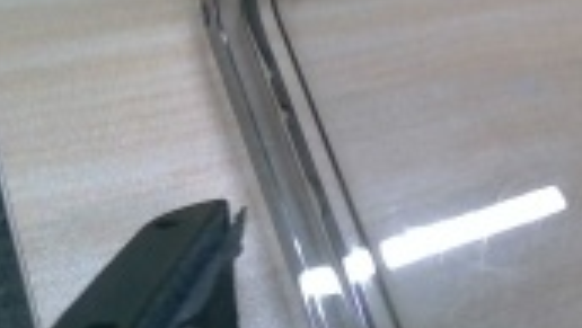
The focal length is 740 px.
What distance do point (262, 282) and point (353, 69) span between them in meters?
0.043

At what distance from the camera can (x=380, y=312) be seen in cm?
11.2

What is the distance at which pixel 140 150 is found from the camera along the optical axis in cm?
11.8

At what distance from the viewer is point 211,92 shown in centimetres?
12.5

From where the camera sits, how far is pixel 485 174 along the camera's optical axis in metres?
0.127

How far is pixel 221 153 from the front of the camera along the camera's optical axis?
0.120 meters

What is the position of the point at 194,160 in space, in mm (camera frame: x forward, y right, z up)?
(118, -15, 0)

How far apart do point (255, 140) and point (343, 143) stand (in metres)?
0.015

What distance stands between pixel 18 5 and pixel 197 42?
29 millimetres

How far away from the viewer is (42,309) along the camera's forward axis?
10.5cm

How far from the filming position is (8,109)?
0.118 m

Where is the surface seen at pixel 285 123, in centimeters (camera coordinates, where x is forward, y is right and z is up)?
(12.4, 0.0, 0.7)

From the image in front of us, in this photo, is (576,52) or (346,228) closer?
(346,228)

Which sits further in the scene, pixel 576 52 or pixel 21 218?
pixel 576 52

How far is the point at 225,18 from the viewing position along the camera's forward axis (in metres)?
0.131

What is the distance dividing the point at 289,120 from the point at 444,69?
0.108 ft

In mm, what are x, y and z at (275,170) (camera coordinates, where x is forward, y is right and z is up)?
(120, -2, -1)

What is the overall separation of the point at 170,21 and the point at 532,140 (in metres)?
0.068

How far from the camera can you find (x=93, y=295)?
7.3cm

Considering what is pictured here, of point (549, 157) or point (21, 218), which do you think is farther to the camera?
point (549, 157)
